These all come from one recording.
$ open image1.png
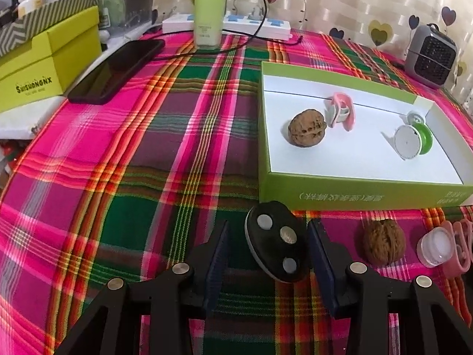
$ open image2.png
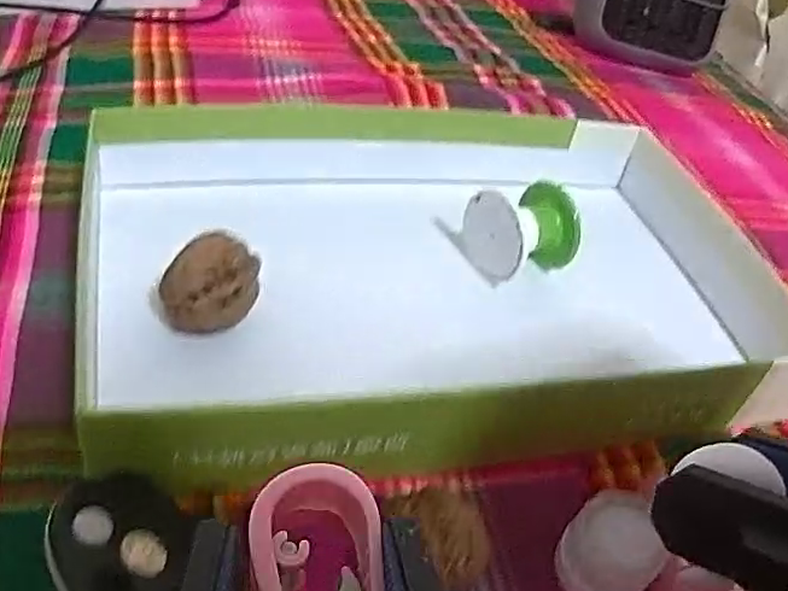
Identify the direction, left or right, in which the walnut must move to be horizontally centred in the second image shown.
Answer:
right
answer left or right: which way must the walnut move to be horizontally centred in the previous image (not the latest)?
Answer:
left
